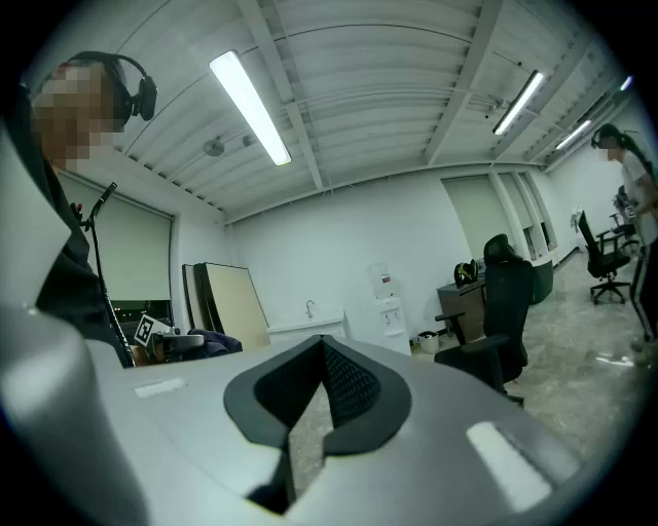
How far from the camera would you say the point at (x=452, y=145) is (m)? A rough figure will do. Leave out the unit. 1.9
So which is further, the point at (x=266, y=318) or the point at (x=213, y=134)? point at (x=266, y=318)
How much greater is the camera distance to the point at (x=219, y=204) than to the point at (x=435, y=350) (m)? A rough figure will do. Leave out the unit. 0.8
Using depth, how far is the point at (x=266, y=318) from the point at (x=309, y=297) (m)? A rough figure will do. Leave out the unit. 0.9
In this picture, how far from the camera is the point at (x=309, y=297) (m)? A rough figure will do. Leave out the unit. 2.4
